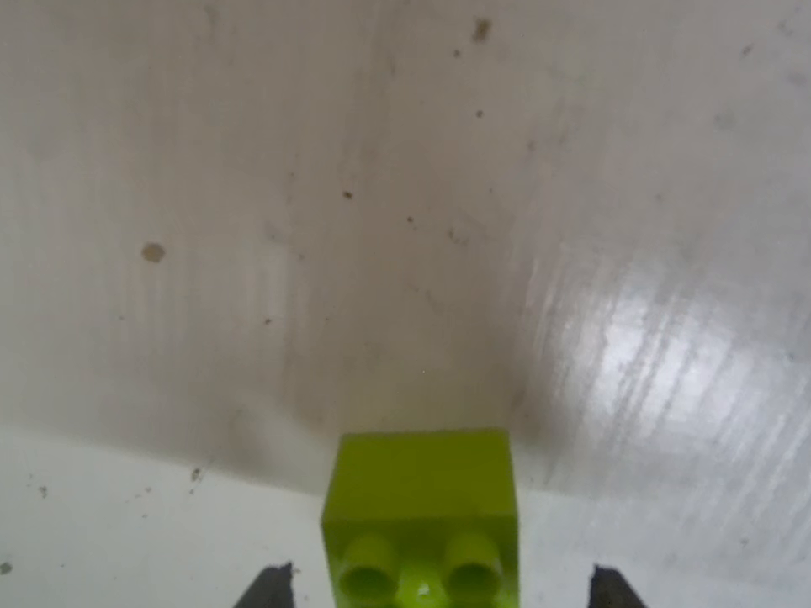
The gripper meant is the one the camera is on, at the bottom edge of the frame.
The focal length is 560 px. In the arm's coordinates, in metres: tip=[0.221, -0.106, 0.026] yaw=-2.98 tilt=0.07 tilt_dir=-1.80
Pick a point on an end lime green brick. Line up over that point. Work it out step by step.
End lime green brick: pixel (419, 520)
Spot straight below the gripper: (441, 598)
Error right in the picture ≈ -0.003 m
Error up in the picture ≈ 0.021 m
Picture right, in the arm's axes = (cos(yaw), sin(yaw)) = (cos(-2.98), sin(-2.98)) = (-0.987, -0.161)
Picture up, in the arm's axes = (-sin(yaw), cos(yaw)) = (0.161, -0.987)
Move = error right × picture right + error up × picture up = -0.003 × (-0.987, -0.161) + 0.021 × (0.161, -0.987) = (0.006, -0.020) m
New position = tip + move = (0.221, -0.106) + (0.006, -0.020) = (0.227, -0.126) m
Length of the move = √(0.006² + (-0.020)²) = 0.021 m
Lined up already (within 0.02 m)? 0.021 ≥ 0.02, so no
